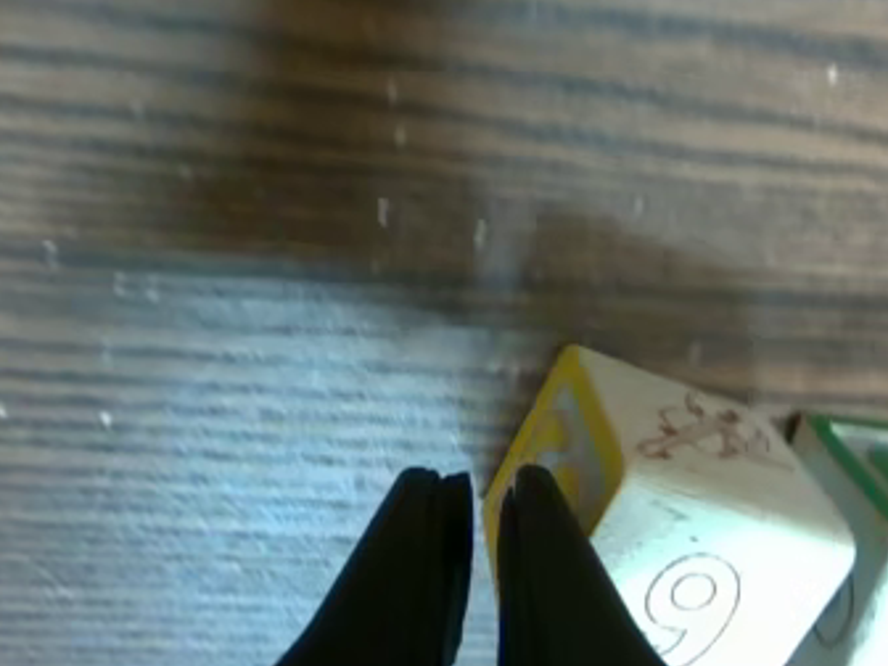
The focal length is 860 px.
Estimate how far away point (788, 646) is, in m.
0.101
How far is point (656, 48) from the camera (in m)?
0.105
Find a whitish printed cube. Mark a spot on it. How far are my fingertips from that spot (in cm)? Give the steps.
Where the fingertips would meet: at (446, 513), depth ~ 9.5 cm
Whitish printed cube: at (712, 524), depth ~ 9.5 cm
Ahead = object depth - fingertip depth = 9.5 - 9.5 = 0.0 cm
Right of the fingertips ~ 2.9 cm
Down from the fingertips ~ 0.1 cm
Straight-line distance = sqrt(ahead**2 + right**2 + down**2) = sqrt(0.0**2 + 2.9**2 + 0.1**2) = 2.9 cm
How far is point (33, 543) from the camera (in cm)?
12.1
